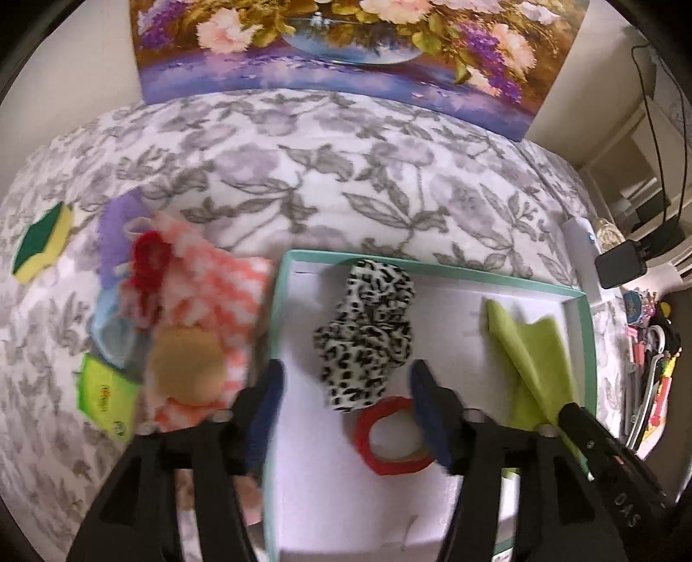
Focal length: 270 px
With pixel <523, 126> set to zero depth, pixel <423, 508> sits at -5.1 in.
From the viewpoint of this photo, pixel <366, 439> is 5.6 in away.
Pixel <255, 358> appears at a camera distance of 6.5 in.
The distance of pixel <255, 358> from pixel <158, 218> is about 4.2 in.
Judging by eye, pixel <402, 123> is 10.3 in from the camera.
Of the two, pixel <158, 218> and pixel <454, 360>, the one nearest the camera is pixel <158, 218>.
